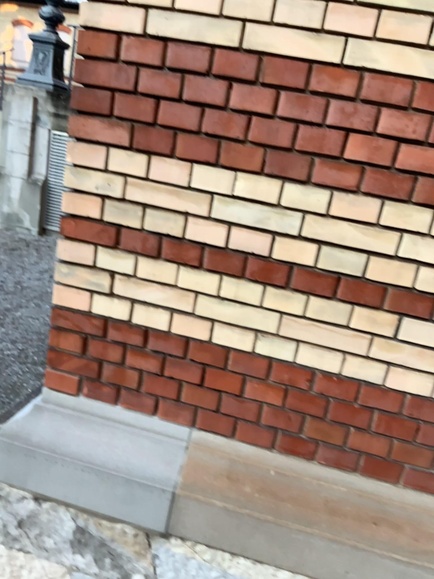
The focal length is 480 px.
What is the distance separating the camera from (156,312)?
142 cm

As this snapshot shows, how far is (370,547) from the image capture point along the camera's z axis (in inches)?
53.3

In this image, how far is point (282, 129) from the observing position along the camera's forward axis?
123cm

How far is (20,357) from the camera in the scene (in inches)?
143

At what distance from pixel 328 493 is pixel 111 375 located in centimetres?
74

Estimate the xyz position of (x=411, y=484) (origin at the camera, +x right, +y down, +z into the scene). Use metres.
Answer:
(0.56, 0.57, 1.39)

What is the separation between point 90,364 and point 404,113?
3.71 ft

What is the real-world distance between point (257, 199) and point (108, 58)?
1.77 feet

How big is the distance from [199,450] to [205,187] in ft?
2.57

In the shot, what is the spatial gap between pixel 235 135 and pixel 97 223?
1.53 feet

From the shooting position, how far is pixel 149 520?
1.47 meters

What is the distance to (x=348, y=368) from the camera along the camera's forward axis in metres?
1.35

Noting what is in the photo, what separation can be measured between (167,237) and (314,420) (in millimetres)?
675

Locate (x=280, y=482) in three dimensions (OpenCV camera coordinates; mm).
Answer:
(190, 589, 1437)

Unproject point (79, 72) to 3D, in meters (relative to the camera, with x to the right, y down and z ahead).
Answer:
(-0.37, -0.57, 1.30)

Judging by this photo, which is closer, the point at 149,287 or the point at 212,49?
the point at 212,49

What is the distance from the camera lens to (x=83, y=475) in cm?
149

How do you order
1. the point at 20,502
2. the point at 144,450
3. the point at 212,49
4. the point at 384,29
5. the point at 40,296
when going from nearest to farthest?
the point at 384,29, the point at 212,49, the point at 144,450, the point at 20,502, the point at 40,296

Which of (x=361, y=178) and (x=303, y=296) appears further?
(x=303, y=296)

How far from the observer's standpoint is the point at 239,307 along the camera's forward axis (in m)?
1.37

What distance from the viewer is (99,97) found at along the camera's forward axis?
4.29 ft

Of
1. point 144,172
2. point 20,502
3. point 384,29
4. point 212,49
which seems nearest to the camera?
point 384,29

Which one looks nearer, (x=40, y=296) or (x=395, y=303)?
(x=395, y=303)
